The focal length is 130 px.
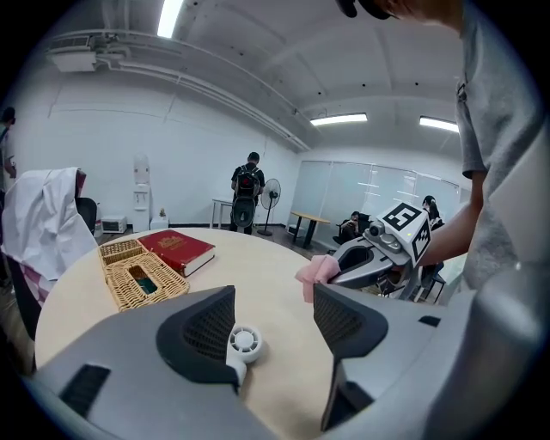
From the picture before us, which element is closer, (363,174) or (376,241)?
(376,241)

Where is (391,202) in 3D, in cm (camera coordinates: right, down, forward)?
(272.7, -46.6, 238.9)

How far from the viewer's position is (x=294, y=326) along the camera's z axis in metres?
0.273

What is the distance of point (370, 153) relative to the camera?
2640mm

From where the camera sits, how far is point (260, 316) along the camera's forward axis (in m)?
0.285

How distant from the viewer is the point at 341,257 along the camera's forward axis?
210mm

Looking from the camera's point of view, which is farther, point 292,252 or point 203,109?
point 203,109

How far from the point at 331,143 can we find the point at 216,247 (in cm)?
422.2

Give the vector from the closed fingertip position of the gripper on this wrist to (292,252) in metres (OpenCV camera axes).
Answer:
(0.101, 0.124, 0.642)

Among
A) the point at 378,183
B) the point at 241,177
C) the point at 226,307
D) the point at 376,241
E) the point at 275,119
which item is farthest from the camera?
the point at 275,119

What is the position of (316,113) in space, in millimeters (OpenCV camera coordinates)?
(1196, -3084, 2907)

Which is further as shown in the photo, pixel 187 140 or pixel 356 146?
pixel 356 146

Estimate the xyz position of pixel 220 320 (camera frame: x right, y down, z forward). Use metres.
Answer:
(-0.037, 0.068, 0.073)

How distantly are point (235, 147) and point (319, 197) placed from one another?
264.2cm

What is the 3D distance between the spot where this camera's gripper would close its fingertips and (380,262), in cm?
16.3

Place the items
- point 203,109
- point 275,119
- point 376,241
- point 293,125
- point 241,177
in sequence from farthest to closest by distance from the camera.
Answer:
1. point 293,125
2. point 275,119
3. point 203,109
4. point 241,177
5. point 376,241

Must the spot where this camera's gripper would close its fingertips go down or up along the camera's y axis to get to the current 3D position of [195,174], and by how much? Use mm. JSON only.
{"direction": "up", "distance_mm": 1055}

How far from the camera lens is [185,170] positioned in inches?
87.75

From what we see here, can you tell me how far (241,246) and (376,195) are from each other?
11.076ft

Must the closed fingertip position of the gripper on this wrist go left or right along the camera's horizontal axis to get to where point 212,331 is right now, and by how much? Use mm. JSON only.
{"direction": "left", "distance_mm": 47}

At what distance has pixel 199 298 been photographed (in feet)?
0.214

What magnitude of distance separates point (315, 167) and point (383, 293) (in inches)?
163.46

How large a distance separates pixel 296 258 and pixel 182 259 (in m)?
0.533

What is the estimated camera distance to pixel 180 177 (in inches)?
86.97

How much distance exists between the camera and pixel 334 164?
3325 millimetres

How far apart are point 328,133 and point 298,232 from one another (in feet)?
10.508

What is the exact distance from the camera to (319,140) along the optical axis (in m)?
3.608
